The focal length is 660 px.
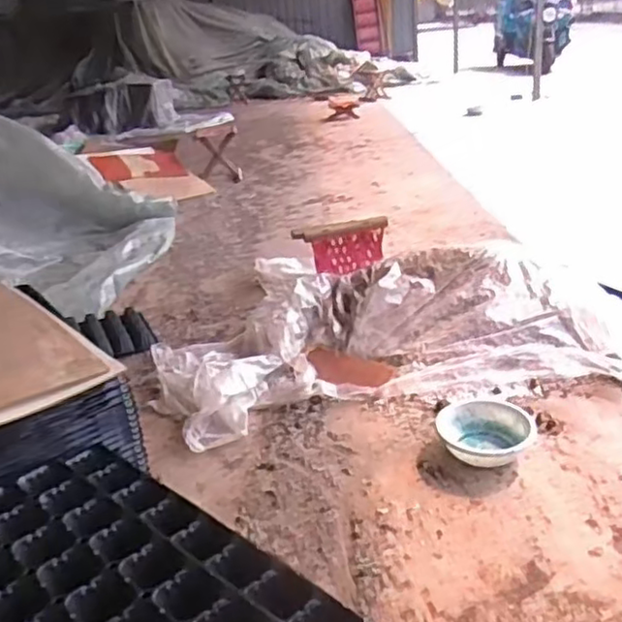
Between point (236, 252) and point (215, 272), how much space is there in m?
0.22

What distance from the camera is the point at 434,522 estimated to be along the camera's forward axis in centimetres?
121.0

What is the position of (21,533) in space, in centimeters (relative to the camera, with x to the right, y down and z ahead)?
(-32.6, 25.1, 74.7)

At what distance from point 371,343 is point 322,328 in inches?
6.16

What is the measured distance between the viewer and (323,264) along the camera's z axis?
2.15m

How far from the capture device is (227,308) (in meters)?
2.18

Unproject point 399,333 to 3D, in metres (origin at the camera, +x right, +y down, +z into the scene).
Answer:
(0.237, 0.061, 1.766)

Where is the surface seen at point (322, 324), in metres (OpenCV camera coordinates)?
(0.031, 0.037, 1.849)

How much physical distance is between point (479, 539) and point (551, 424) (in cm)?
40.2

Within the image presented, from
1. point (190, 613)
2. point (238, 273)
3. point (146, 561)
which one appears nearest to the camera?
point (190, 613)

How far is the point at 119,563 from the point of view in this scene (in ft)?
2.25

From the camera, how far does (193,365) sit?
70.93 inches

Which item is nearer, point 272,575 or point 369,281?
point 272,575

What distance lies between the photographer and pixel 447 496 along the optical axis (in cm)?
127.2

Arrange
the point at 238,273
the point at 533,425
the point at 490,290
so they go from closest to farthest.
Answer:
the point at 533,425 < the point at 490,290 < the point at 238,273

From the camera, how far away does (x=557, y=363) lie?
1651mm

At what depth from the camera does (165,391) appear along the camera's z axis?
1711mm

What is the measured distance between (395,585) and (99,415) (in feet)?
1.81

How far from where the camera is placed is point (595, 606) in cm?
101.3

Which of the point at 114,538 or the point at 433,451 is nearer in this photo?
the point at 114,538

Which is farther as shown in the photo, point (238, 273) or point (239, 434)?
point (238, 273)

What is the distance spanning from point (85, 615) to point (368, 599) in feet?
1.84

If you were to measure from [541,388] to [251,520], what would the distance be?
0.78 metres
